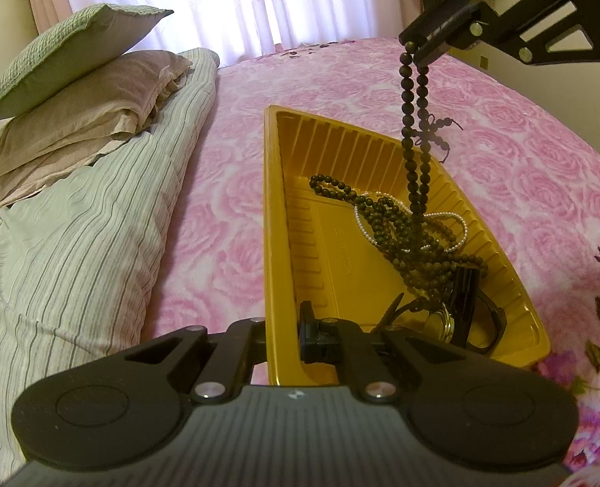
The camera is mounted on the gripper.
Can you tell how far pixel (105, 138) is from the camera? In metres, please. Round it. 0.39m.
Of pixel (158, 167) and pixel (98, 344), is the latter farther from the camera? No.
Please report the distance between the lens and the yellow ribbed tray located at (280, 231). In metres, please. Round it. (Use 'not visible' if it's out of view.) 0.15m.
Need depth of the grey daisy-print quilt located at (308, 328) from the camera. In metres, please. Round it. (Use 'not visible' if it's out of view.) not visible
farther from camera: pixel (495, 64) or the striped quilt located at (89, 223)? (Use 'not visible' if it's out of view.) Pixel (495, 64).
